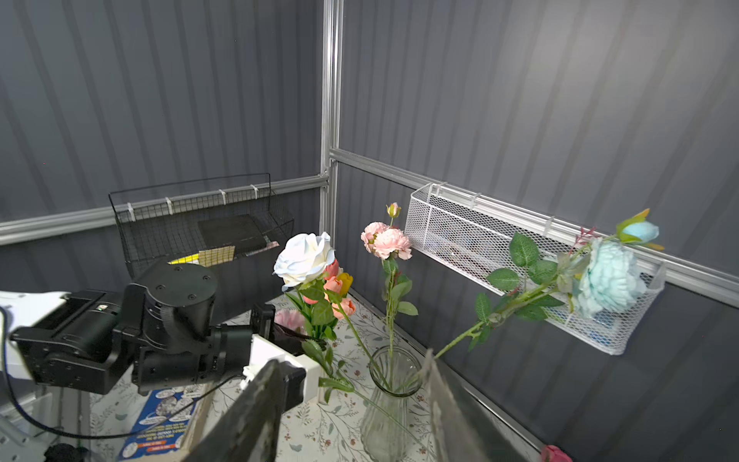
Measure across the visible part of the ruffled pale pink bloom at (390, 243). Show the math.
Physical span ≈ 7.3 cm
Edge pixels: (373, 243), (410, 243)
Span in the image = 410 - 373 = 37 px
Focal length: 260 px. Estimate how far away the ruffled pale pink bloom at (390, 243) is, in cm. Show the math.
Depth = focal length * physical span / span in the image = 260 * 7.3 / 37 = 51.3 cm
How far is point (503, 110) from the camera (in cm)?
50.2
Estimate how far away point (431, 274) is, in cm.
72.8
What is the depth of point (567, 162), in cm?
44.7
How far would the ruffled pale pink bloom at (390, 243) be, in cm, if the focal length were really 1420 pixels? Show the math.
Depth = focal length * physical span / span in the image = 1420 * 7.3 / 37 = 280.2 cm
